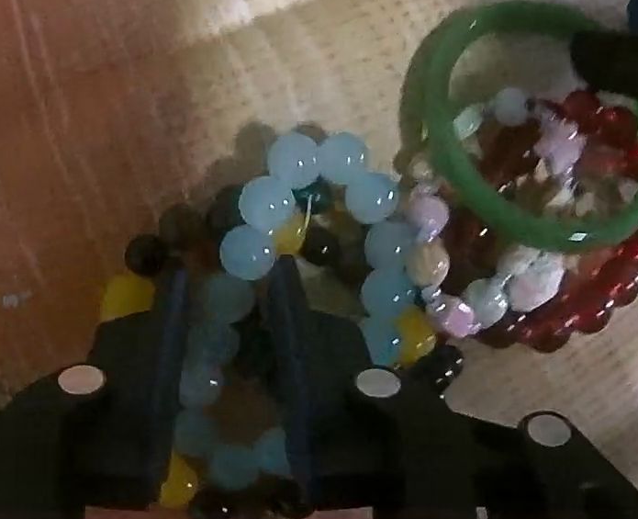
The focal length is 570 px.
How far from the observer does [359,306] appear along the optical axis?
135 mm

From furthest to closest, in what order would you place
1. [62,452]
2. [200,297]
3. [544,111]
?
[544,111]
[200,297]
[62,452]

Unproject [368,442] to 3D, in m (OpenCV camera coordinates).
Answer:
(0.008, 0.026, 0.078)

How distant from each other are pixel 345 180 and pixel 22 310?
0.082 meters

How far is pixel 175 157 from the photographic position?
132mm

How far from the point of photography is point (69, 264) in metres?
0.124

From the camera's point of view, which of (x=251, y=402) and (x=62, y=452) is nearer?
(x=62, y=452)

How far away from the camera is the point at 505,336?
0.136 metres

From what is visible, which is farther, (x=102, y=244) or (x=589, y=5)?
(x=589, y=5)

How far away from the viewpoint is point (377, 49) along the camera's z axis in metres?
0.143

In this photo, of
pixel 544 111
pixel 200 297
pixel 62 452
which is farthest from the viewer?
pixel 544 111

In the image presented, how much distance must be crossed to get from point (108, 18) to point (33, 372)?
94mm

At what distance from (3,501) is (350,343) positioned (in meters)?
0.060

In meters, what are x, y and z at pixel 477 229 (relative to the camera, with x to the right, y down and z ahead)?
(0.039, -0.006, 0.136)

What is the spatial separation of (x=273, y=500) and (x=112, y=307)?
57 millimetres

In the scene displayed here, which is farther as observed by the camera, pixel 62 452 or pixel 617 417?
pixel 617 417

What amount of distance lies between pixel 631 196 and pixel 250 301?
11.2cm

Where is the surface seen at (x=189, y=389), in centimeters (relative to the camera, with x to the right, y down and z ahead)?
(-2.7, 2.9, 11.9)

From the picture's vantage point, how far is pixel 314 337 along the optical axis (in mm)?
96

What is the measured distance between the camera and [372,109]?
14.1 centimetres

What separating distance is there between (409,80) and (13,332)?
118 millimetres

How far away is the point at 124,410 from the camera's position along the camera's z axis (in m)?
0.078

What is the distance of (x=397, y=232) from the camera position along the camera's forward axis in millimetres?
127
